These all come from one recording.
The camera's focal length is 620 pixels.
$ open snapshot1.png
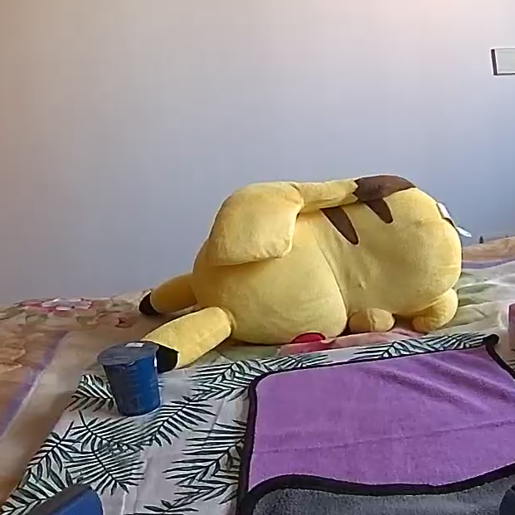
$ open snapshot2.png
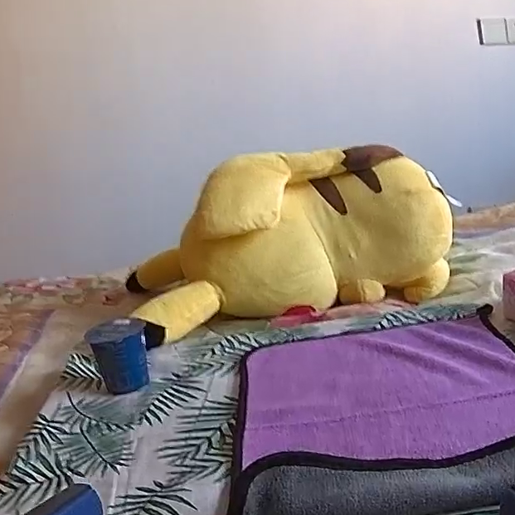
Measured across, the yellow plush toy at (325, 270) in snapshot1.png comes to 21.2 cm.
